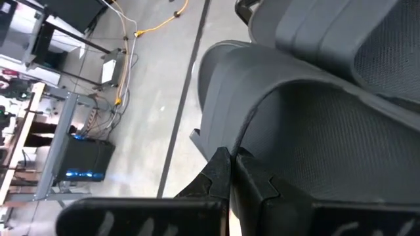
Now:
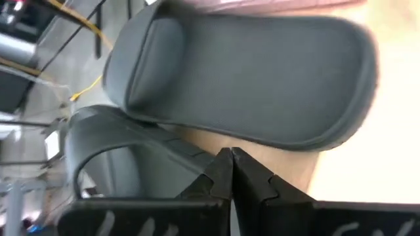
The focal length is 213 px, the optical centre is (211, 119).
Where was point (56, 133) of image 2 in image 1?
[113, 62]
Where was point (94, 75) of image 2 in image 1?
[162, 17]
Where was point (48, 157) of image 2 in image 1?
[102, 81]
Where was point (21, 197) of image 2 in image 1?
[74, 107]
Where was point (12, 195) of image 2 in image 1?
[67, 102]
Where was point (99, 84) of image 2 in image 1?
[164, 28]
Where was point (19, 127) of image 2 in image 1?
[84, 45]
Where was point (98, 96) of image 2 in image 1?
[159, 38]
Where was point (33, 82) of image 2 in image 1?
[107, 8]
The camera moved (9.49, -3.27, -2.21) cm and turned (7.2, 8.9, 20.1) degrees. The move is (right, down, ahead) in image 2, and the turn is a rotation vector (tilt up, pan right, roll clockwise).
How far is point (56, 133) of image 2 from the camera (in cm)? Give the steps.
Match in image 1: (113, 62)
Lens distortion: small
Corrected for the turn = (113, 62) rotated by (-7.2, -8.9, -20.1) degrees = (62, 131)
Disparity in x = 62 - 56 = 6 px, too small to triangulate
Depth ≈ 259.3 cm
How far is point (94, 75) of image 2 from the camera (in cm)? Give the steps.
Match in image 1: (162, 17)
Lens distortion: small
Corrected for the turn = (162, 17) rotated by (-7.2, -8.9, -20.1) degrees = (101, 71)
Disparity in x = 101 - 94 = 7 px, too small to triangulate
Depth ≈ 248.7 cm
